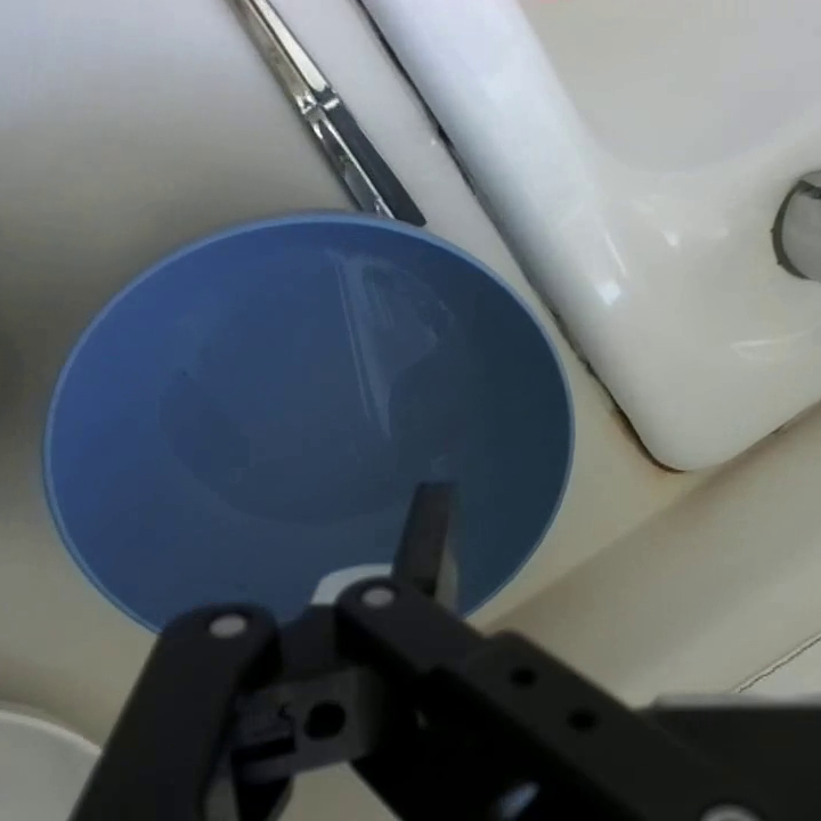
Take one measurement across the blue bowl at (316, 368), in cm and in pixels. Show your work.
Physical size ≈ 16.2 cm
Opposite edges: (45, 432), (569, 403)
Size in the image = √((569 − 45)² + (432 − 403)²) = 525 px
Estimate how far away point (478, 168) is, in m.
0.301
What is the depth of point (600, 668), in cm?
38.2
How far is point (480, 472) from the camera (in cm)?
32.8
